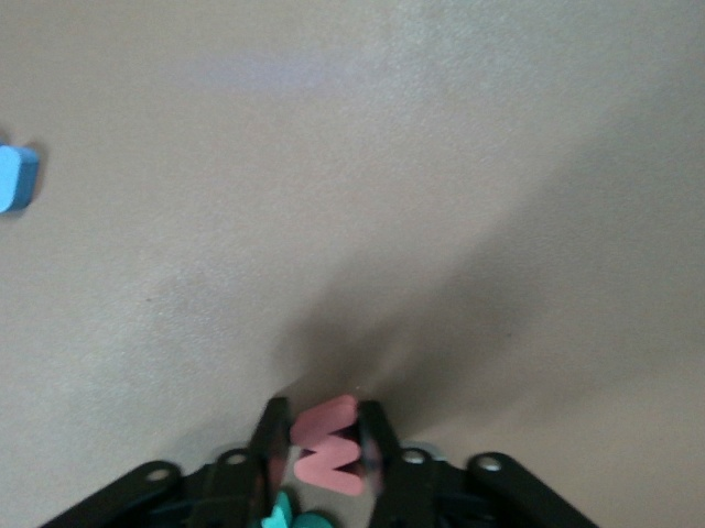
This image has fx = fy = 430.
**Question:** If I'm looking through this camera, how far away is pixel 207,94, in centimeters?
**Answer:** 13.6 cm.

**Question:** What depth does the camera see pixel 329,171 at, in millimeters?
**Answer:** 138 mm.

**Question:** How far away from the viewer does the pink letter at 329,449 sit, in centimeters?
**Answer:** 13.8 cm.

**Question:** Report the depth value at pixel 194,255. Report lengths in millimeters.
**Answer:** 146 mm.

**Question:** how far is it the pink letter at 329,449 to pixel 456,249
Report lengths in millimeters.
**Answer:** 77 mm.

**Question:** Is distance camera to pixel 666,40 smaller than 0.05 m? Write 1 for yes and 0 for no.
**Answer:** 0

